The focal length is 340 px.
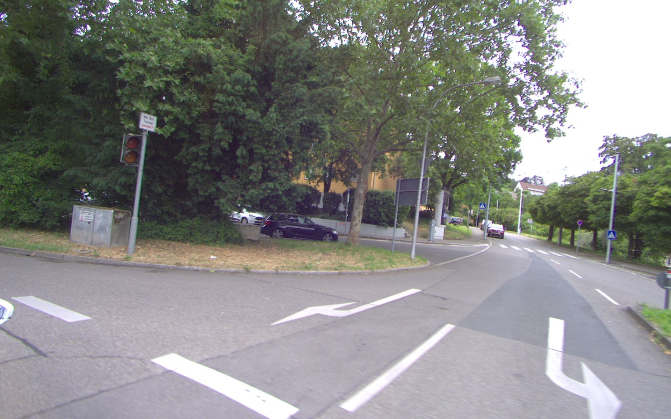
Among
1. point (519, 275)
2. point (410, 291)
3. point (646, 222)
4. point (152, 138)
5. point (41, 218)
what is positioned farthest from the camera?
point (646, 222)

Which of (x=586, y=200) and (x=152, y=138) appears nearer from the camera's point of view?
(x=152, y=138)

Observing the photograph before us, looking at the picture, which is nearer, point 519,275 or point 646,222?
point 519,275

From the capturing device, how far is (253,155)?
11560 mm

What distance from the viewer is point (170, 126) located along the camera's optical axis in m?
9.34

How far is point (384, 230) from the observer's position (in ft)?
94.1

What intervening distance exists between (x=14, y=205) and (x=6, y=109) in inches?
125

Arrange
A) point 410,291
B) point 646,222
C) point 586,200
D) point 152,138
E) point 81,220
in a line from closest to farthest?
point 410,291
point 81,220
point 152,138
point 646,222
point 586,200

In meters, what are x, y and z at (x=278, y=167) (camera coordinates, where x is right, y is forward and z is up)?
(-1.78, 10.54, 1.52)

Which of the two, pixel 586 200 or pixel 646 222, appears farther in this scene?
pixel 586 200

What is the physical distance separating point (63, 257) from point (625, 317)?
43.3ft

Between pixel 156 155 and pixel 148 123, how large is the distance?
2474 millimetres

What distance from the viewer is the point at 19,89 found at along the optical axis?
11576 millimetres

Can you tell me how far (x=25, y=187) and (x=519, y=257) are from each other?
2323 cm

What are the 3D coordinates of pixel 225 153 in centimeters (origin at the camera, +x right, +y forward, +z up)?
(-365, 1130, 206)

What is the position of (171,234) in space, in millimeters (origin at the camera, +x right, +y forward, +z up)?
(-5452, 11321, -487)

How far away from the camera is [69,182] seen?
1138 centimetres

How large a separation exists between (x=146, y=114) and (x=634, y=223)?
3147 centimetres

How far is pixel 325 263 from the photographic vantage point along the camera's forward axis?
434 inches

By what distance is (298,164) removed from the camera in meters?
10.8

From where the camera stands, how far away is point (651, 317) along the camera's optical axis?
7.19 meters

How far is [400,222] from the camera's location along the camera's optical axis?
29.1 meters

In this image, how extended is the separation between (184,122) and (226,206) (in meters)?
2.57
